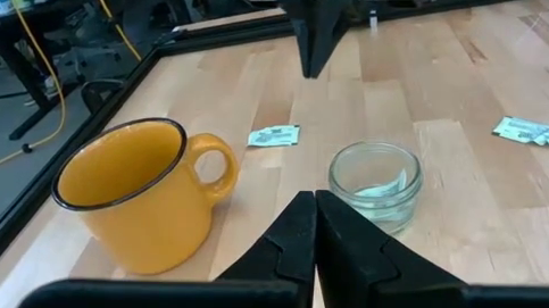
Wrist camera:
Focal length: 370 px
Imagine showing someone this image flipped left-to-right; which object would they see farther left, the yellow mug or the cup? -> The cup.
After rotating the image 360 degrees, does the cup appear to the left of the yellow mug? -> No.
